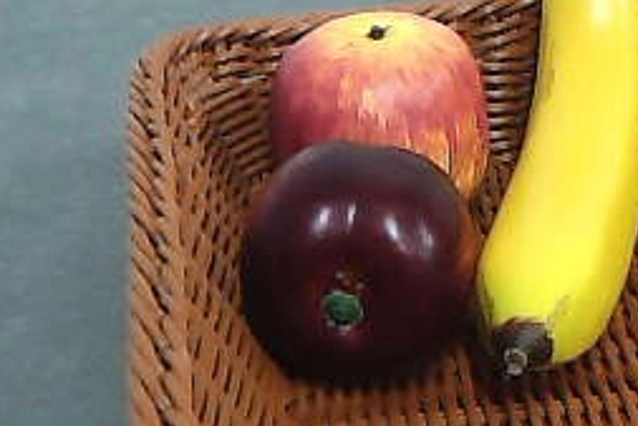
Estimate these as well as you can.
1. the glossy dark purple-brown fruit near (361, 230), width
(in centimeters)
I'd put it at 6.0 centimeters.
